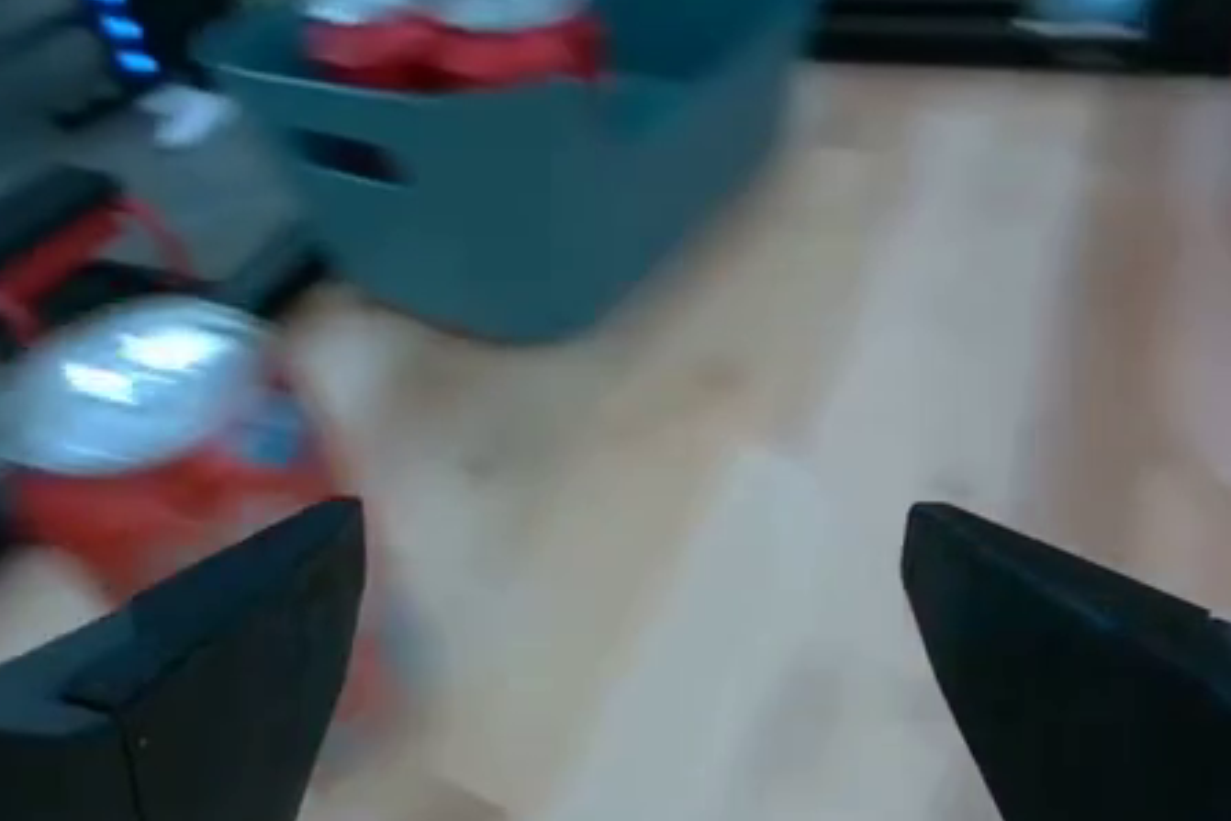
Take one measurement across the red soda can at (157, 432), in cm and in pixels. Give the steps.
True span ≈ 6.3 cm
Endpoints: (11, 505), (285, 370)
Apparent span = sqrt((285 - 11)^2 + (505 - 370)^2) = 305 px
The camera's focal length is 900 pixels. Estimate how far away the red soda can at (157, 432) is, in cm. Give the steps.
Depth = focal length * true span / apparent span = 900 * 6.3 / 305 = 18.6 cm
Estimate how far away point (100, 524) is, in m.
0.178
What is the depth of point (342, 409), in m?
0.373
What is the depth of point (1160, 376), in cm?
30.6
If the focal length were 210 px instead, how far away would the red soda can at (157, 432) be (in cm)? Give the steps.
Depth = focal length * true span / apparent span = 210 * 6.3 / 305 = 4.3 cm
